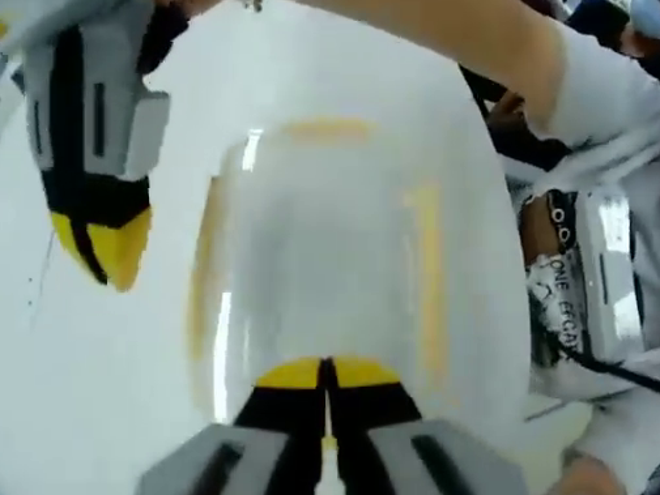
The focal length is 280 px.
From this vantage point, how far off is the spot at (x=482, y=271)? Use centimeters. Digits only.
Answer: 23.1
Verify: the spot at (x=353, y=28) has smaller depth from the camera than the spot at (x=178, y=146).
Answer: Nope
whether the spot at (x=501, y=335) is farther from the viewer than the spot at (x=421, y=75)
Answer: Nope
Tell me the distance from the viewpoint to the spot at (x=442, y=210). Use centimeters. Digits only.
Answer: 24.8
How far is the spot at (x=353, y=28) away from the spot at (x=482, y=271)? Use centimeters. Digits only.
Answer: 42.5
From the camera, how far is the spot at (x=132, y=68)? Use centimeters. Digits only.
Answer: 5.6
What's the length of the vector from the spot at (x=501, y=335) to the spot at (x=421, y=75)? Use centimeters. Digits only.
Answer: 34.2
